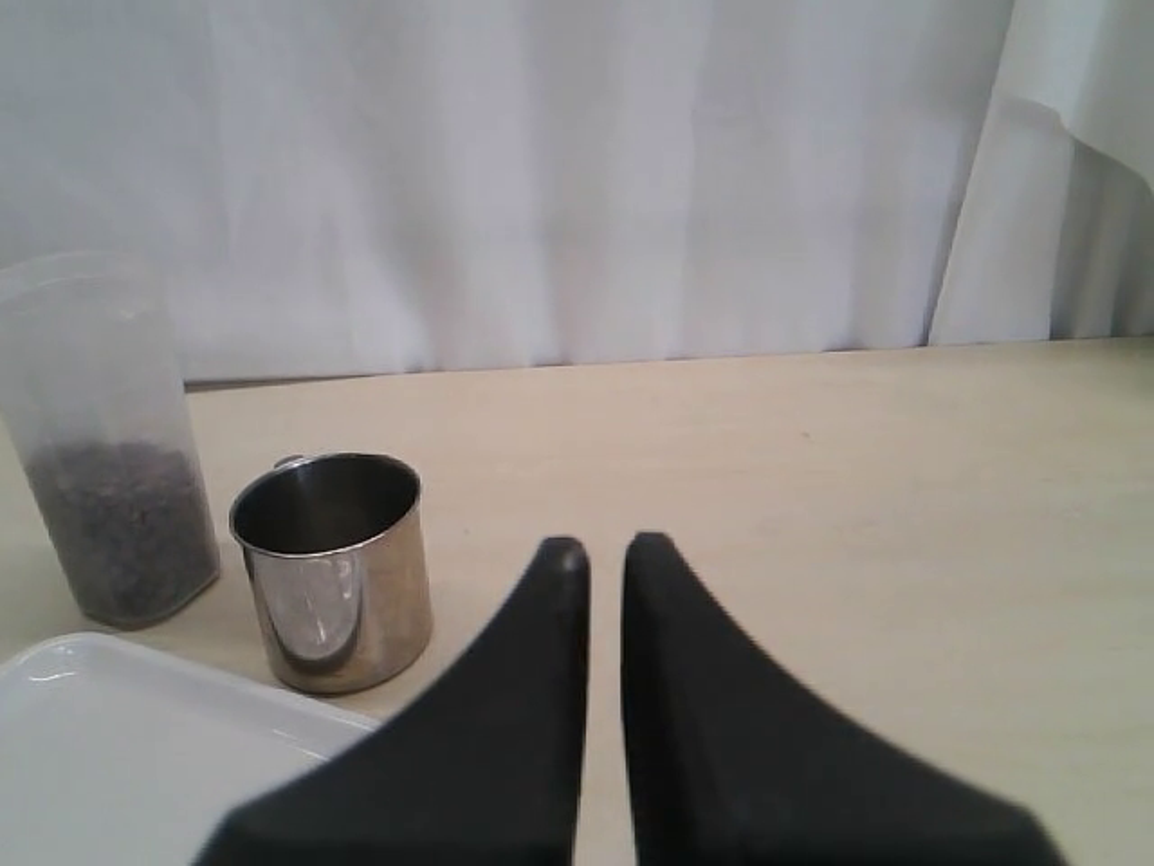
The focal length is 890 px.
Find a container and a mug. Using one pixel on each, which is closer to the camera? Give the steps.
Container: at (94, 410), depth ≈ 39.6 cm
Mug: at (327, 527), depth ≈ 44.3 cm
Compare the depths: 39.6 < 44.3
Closer: container
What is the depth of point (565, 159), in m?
0.652
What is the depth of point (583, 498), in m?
0.547
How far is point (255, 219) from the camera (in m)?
0.661
